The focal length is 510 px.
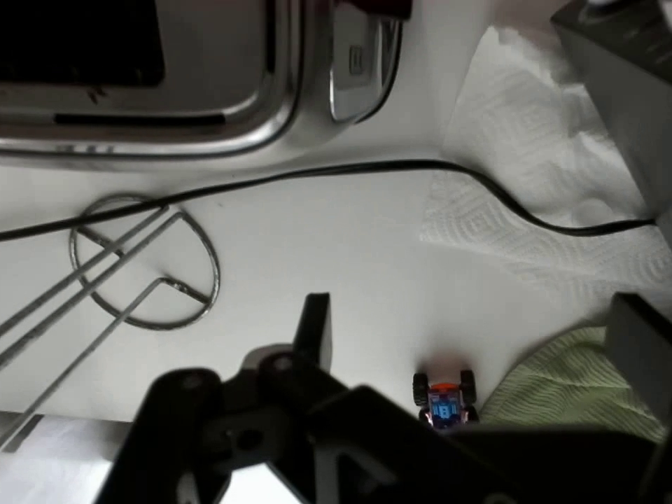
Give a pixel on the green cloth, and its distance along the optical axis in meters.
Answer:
[575, 377], 0.406 meters

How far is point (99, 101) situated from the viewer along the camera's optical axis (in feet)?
0.64

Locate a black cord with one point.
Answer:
(398, 166)

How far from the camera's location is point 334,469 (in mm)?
97

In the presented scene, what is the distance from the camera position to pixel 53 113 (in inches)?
7.87

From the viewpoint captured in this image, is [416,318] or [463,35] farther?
[416,318]

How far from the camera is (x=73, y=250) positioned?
455 millimetres

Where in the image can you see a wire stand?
(196, 231)

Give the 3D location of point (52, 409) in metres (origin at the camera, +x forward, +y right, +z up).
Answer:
(0.557, -0.294, -0.165)

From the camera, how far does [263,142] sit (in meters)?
0.19

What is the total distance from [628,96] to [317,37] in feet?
0.48

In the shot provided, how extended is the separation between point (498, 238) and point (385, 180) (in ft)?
0.32

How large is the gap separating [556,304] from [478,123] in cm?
15.9

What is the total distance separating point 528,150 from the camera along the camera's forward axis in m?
0.35

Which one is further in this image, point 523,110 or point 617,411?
point 617,411

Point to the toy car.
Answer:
(444, 407)

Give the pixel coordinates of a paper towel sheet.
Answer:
[531, 126]

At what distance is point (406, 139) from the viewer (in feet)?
1.19

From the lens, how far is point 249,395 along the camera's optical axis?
11.4 cm

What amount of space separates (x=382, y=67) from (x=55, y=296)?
367 mm

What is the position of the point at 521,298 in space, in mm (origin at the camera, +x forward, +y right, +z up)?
(401, 149, -37)

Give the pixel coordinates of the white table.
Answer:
(371,258)

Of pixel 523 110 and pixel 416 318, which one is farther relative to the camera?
pixel 416 318
